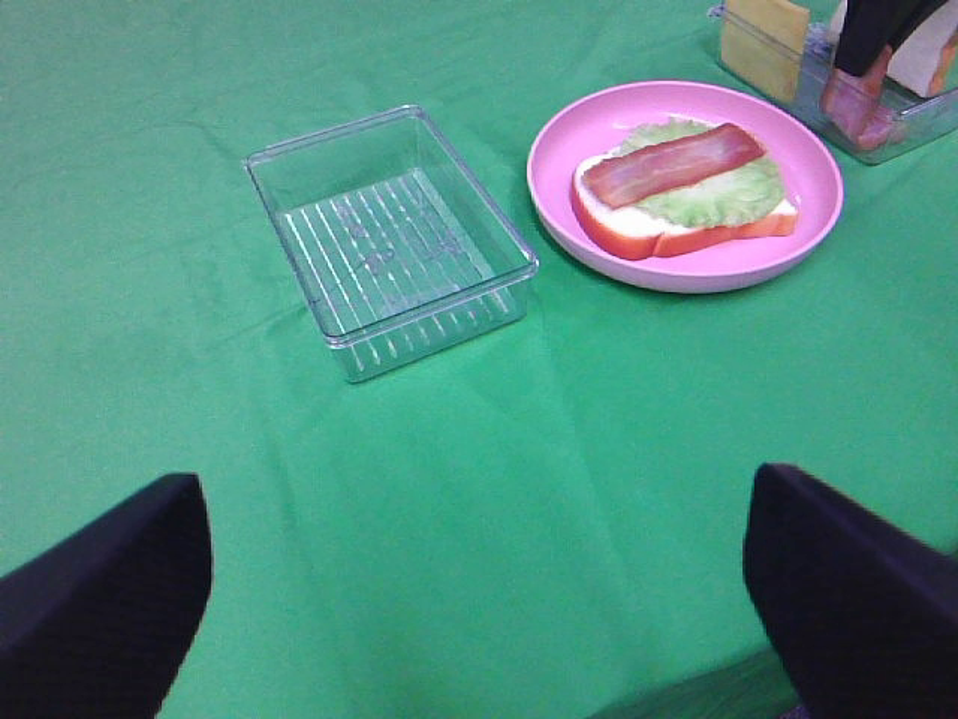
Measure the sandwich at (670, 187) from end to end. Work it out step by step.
Physical size ≈ 14.5 cm
Endpoints: (572, 206), (778, 167)
Apparent size = √((778 - 572)² + (206 - 167)²) = 210 px
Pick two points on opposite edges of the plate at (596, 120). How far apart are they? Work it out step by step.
Physical size ≈ 20.6 cm
Endpoints: (529, 187), (841, 187)
Apparent size = 841 - 529 = 312 px
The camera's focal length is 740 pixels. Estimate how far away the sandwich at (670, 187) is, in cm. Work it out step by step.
Depth = focal length × physical size / apparent size = 740 × 14.5 / 210 = 51.1 cm
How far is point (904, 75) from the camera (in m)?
0.602
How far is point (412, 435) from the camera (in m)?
0.416
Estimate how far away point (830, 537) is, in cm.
9.7
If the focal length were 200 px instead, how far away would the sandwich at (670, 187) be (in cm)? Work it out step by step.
Depth = focal length × physical size / apparent size = 200 × 14.5 / 210 = 13.8 cm
